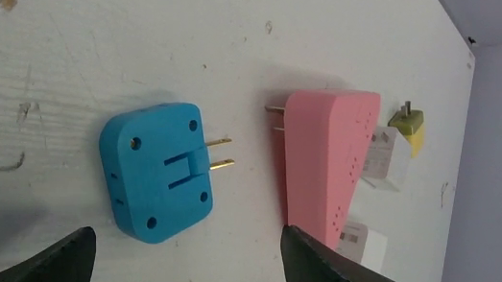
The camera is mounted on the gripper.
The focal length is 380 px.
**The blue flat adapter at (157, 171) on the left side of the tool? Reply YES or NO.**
YES

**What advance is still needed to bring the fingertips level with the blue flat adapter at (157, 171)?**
38 mm

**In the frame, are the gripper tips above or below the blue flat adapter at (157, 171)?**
below

